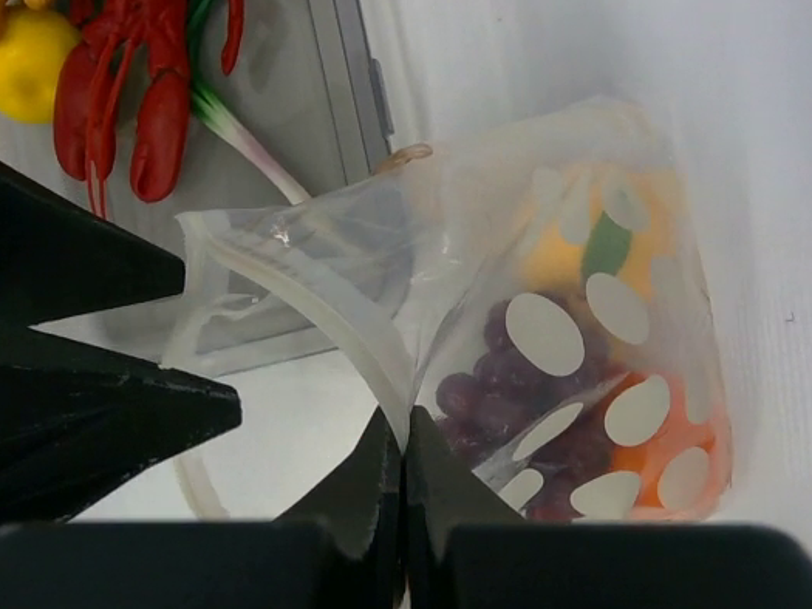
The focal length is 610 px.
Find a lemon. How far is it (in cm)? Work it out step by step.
Pixel: (23, 64)
Opposite edges: (1, 111), (34, 11)
Size in pixels = sqrt((34 - 1)^2 + (111 - 11)^2) = 105 px
Physical size: about 6.8 cm
Depth = focal length * physical size / size in pixels = 610 * 6.8 / 105 = 39.5 cm
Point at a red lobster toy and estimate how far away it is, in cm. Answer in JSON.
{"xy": [161, 130], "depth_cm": 38.3}
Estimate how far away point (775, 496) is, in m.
0.33
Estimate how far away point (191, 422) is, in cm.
16.3
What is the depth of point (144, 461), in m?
0.16
